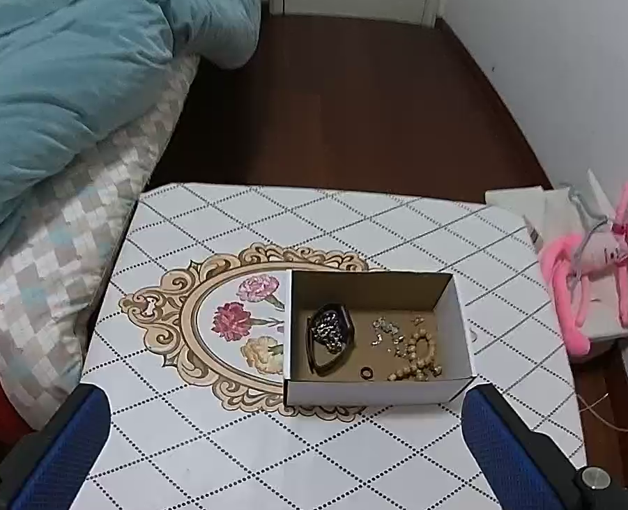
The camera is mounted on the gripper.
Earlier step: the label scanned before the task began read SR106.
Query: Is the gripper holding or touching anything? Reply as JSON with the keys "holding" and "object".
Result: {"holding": false, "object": null}
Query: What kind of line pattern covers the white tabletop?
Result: The white tabletop is covered with dark dotted lines that cross to form diamonds.
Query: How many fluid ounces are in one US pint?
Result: There are 16 US fluid ounces in one US pint.
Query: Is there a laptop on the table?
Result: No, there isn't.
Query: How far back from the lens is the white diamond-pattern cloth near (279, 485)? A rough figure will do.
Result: Roughly 0.36 m
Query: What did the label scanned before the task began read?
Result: SR106
